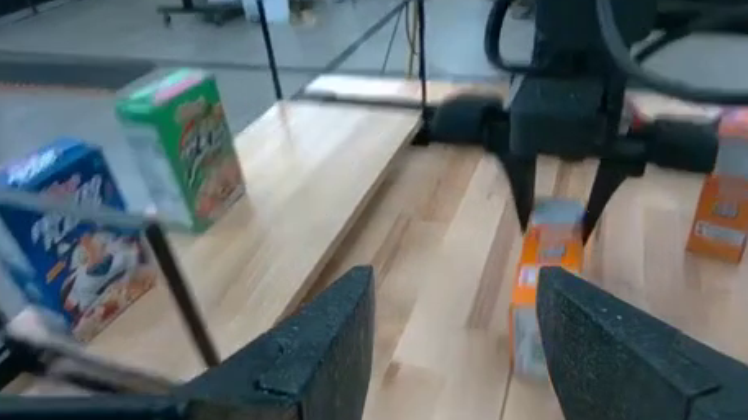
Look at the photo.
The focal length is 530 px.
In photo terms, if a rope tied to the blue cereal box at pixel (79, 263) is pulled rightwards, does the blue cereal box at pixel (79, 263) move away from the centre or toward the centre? toward the centre
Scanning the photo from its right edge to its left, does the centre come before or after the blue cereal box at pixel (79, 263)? before
